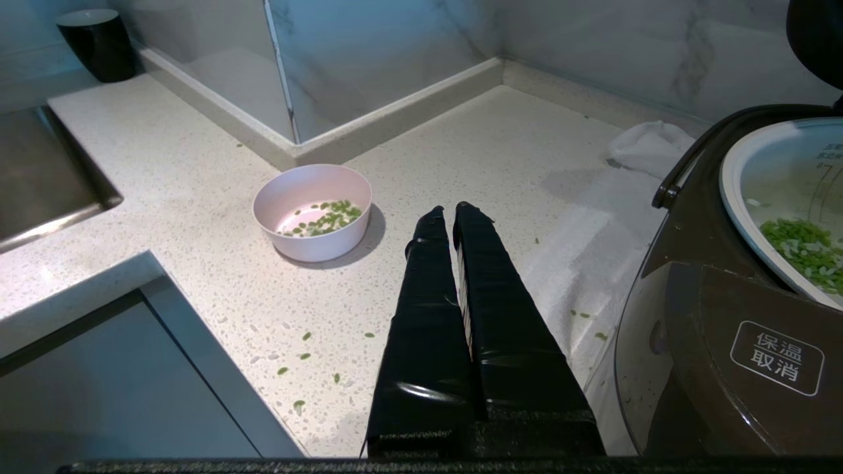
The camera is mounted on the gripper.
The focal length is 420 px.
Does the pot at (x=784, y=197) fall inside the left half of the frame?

no

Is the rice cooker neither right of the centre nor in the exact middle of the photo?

no

